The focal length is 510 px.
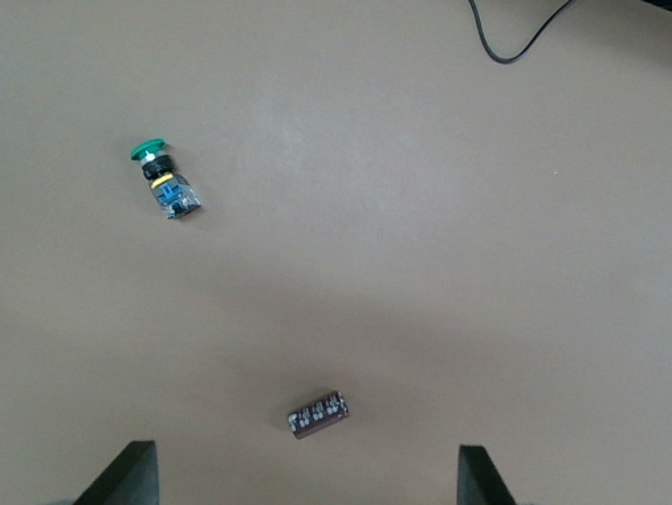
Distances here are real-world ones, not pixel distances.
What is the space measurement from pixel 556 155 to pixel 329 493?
454 mm

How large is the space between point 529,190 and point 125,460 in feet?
1.67

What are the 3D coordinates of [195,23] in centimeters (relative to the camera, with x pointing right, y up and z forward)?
(-14.6, 23.8, 54.1)

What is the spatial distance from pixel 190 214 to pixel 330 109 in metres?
0.19

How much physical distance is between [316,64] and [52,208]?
322 mm

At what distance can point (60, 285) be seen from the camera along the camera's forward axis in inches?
22.14

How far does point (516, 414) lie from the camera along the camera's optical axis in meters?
0.57

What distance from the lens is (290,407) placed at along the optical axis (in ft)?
1.87

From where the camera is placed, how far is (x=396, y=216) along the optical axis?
55.5cm

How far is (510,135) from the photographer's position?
548mm

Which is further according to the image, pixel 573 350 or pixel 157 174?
pixel 573 350

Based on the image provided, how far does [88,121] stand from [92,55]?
0.07m

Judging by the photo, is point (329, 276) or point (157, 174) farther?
point (329, 276)

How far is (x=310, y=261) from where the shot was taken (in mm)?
559

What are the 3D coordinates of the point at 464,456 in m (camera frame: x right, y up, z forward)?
(0.036, -0.056, 0.139)

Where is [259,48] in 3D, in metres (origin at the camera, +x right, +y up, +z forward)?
(-0.080, 0.213, 0.543)

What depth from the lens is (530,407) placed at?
570mm

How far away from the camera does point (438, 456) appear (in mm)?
574

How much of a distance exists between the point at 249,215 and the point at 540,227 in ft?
1.03

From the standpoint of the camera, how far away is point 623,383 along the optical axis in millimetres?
567
